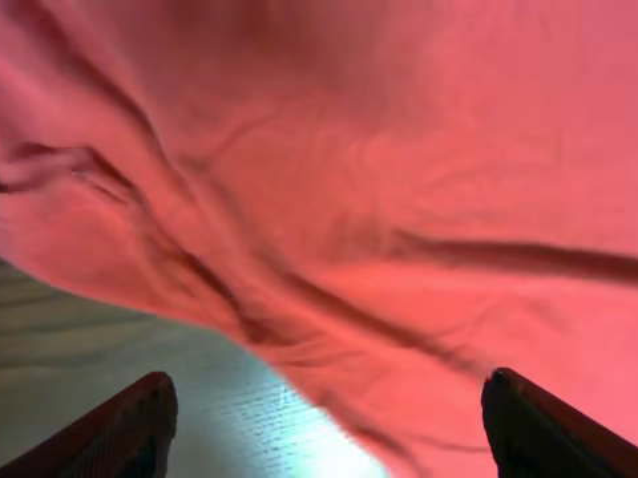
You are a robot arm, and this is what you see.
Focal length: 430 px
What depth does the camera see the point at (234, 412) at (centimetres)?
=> roughly 24.2cm
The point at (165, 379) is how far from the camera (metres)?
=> roughly 0.093m
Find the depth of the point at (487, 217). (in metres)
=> roughly 0.245m
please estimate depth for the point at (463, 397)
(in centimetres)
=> roughly 25.8cm
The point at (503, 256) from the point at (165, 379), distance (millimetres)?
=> roughly 211mm
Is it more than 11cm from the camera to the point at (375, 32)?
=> yes
